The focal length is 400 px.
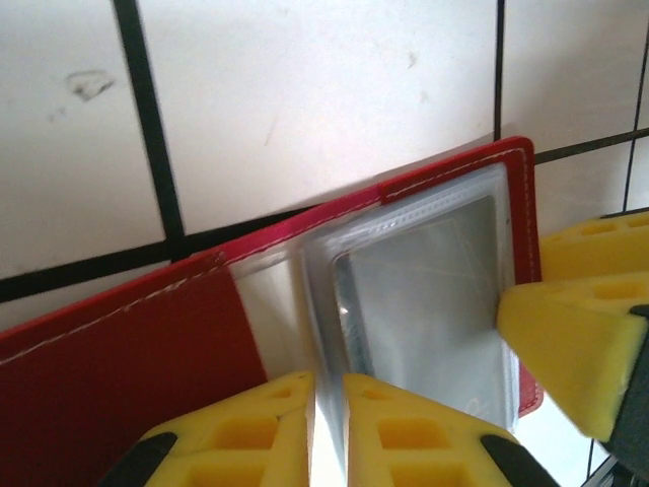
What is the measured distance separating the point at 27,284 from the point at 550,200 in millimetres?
159

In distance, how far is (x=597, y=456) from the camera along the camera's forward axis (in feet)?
0.781

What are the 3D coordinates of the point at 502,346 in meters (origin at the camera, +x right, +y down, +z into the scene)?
(0.059, 0.033, 0.130)

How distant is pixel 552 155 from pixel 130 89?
5.43 inches

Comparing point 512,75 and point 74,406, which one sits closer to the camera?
point 74,406

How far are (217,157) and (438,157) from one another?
63mm

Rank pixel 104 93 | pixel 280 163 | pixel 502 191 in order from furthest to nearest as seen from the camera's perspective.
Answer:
1. pixel 502 191
2. pixel 280 163
3. pixel 104 93

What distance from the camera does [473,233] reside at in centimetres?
11.3

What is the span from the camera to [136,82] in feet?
0.223

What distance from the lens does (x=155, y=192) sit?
0.240ft

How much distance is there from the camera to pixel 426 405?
7.3 centimetres

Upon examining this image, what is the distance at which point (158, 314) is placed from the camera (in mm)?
74

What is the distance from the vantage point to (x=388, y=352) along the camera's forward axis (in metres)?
0.104

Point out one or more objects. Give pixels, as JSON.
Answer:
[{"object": "clear sleeve", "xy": [318, 333]}]

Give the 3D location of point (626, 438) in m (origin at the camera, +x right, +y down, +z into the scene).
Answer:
(0.068, 0.043, 0.089)

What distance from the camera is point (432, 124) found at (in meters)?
0.108

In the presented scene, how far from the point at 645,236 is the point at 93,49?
0.493ft

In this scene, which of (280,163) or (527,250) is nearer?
(280,163)
